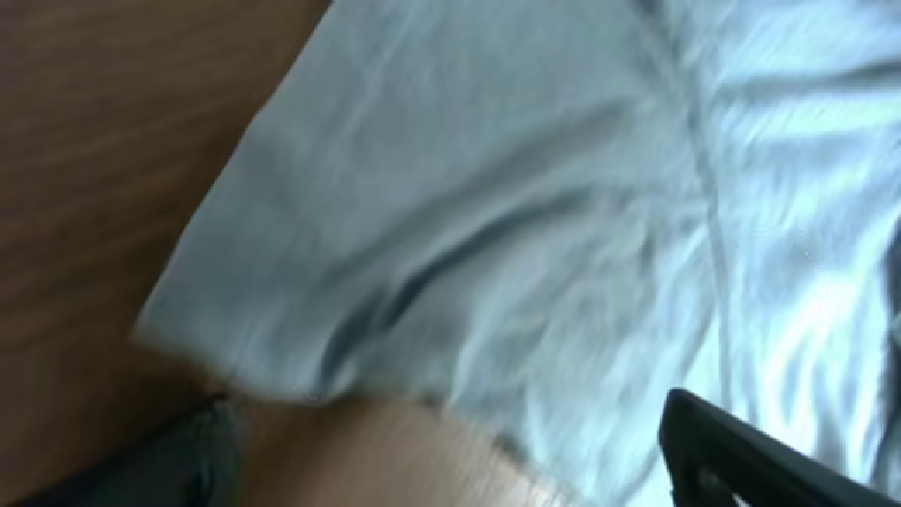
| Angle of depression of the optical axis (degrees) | 61 deg |
